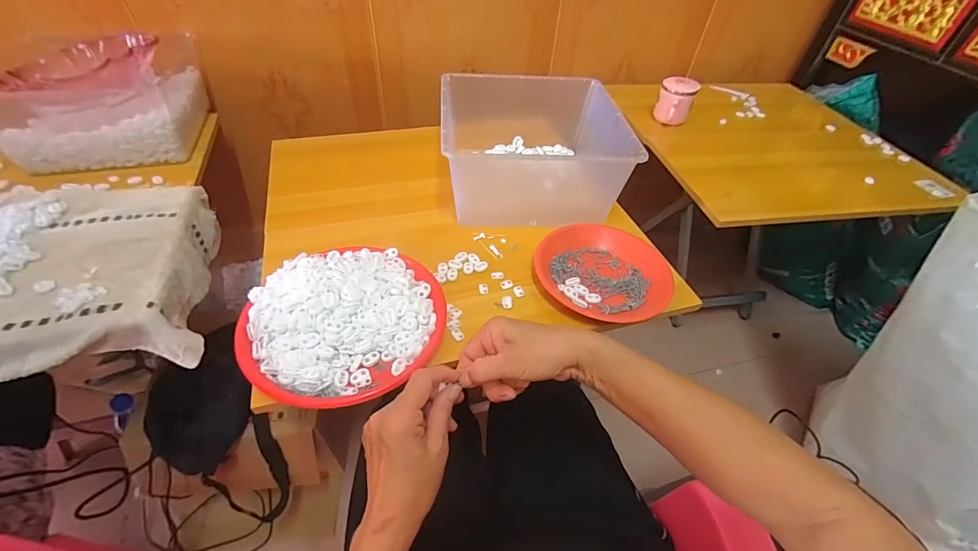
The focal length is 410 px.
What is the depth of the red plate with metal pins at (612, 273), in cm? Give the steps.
Edges: (535, 250), (672, 296)
Real size ≈ 21.3 cm
Size in pixels = √((672 − 535)² + (296 − 250)²) = 145 px
Distance from the camera = focal length × real size / size in pixels = 410 × 21.3 / 145 = 60.2 cm
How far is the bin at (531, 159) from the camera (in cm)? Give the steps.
Edges: (440, 151), (648, 151)
Real size ≈ 36.3 cm
Size in pixels = 648 − 440 = 208 px
Distance from the camera = focal length × real size / size in pixels = 410 × 36.3 / 208 = 71.6 cm
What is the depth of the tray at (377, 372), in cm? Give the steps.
Edges: (234, 332), (445, 332)
Real size ≈ 26.6 cm
Size in pixels = 445 − 234 = 211 px
Distance from the camera = focal length × real size / size in pixels = 410 × 26.6 / 211 = 51.7 cm
